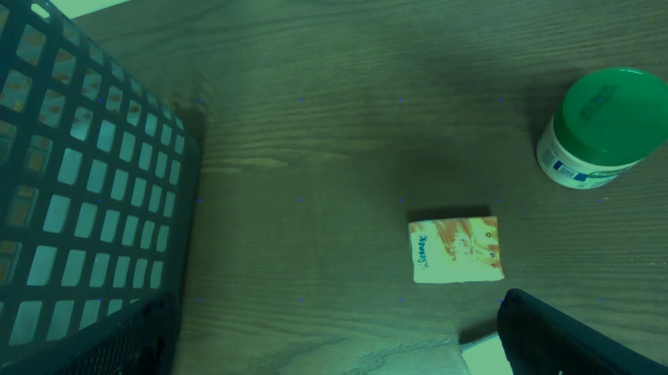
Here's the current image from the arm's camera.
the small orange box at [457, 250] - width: 0.071m
